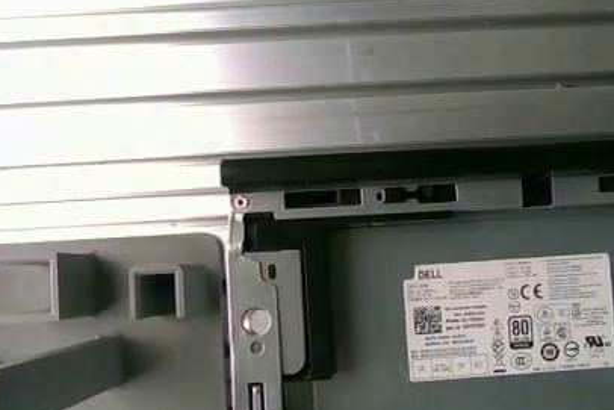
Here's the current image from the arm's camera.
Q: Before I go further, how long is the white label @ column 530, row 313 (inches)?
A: It measures roughly 3.0 in.
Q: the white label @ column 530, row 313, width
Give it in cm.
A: It's about 4.2 cm across.
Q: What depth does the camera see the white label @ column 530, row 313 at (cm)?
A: It's 22.1 cm away.
